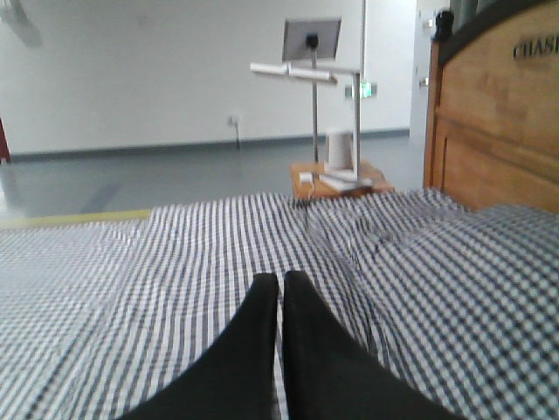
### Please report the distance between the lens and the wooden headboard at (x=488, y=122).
46.3in

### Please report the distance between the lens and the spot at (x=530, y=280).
27.8in

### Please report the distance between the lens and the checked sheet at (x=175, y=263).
41.8in

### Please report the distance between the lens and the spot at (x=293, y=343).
3.5in

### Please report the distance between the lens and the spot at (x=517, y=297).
27.4in

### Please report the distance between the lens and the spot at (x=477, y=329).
27.7in

